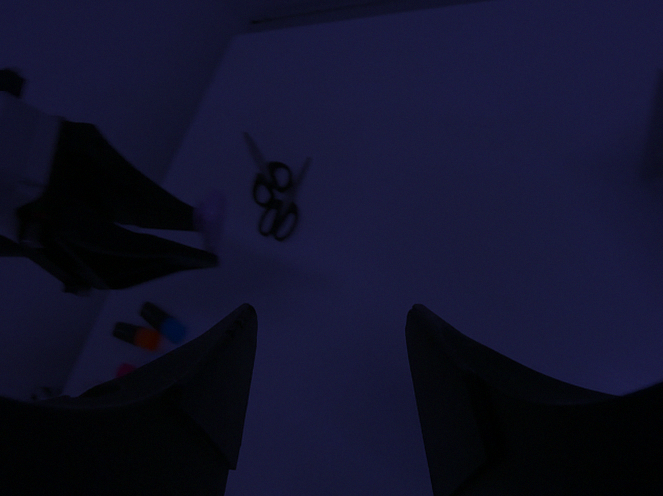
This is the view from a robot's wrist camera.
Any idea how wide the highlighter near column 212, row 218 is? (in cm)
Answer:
1.9 cm.
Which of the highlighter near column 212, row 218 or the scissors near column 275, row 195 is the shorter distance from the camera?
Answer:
The highlighter.
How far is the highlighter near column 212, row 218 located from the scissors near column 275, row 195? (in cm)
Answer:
28.5 cm.
